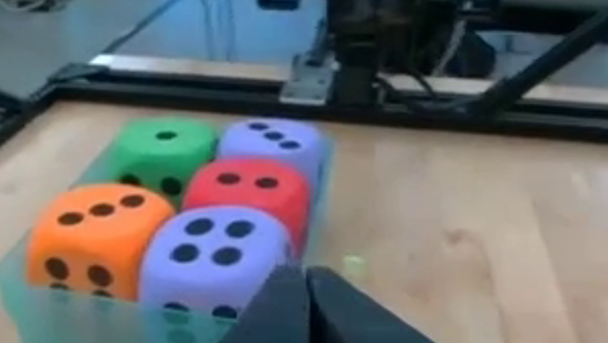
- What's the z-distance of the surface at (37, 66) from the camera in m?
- I'd estimate 3.381 metres.
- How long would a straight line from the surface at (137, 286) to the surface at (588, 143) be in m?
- About 0.551 metres apart.
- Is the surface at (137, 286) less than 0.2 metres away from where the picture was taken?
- No.
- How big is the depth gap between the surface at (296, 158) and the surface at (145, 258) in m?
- Estimated 0.146 metres.
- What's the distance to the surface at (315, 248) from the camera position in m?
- The camera is 0.540 metres from the surface at (315, 248).
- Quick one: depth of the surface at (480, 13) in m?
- 0.491 metres or so.
